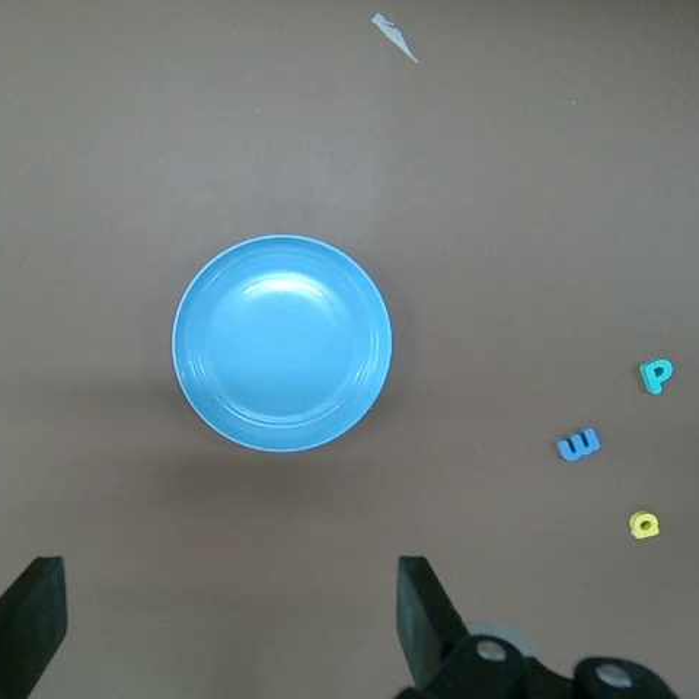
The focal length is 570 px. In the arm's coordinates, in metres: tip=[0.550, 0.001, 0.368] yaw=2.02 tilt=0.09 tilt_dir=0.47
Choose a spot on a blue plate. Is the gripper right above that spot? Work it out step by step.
Blue plate: at (283, 342)
Spot straight below the gripper: (256, 354)
Gap right in the picture ≈ 0.024 m
Gap up in the picture ≈ 0.009 m
Picture right, in the arm's axes = (cos(yaw), sin(yaw)) = (cos(2.02), sin(2.02)) = (-0.434, 0.901)
Picture up, in the arm's axes = (-sin(yaw), cos(yaw)) = (-0.901, -0.434)
Move = gap right * picture right + gap up * picture up = 0.024 * (-0.434, 0.901) + 0.009 * (-0.901, -0.434) = (-0.019, 0.018) m
Goal = tip + move = (0.550, 0.001) + (-0.019, 0.018) = (0.531, 0.019) m
Length of the move = sqrt((-0.019)^2 + 0.018^2) = 0.026 m
Lined up (within 0.02 m)? 0.026 >= 0.02, so no
